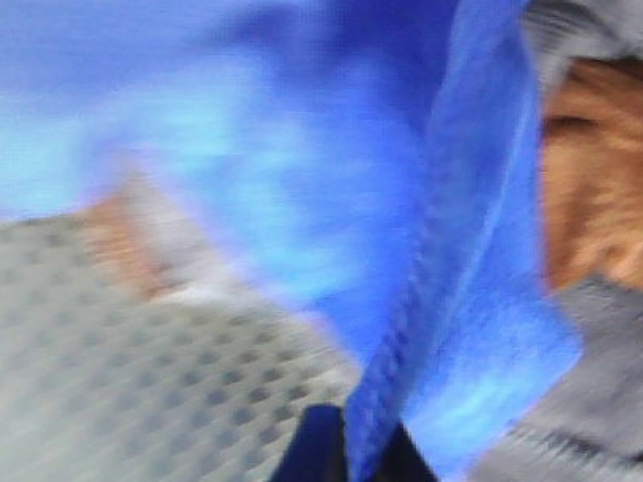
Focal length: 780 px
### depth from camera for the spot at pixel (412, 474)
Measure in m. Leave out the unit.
0.093

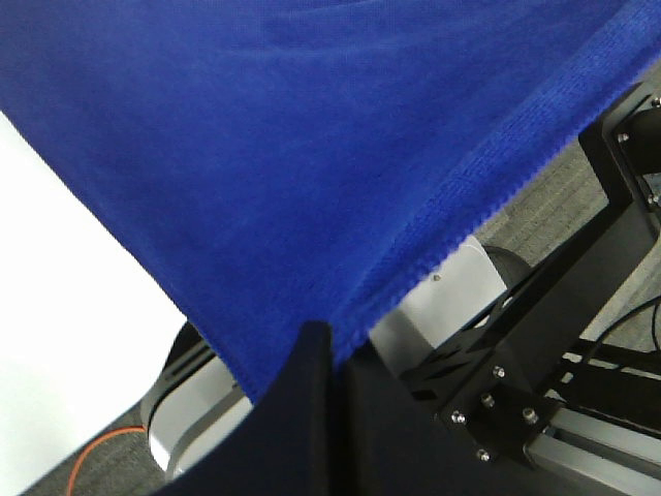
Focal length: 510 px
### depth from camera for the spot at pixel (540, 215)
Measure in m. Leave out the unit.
1.683

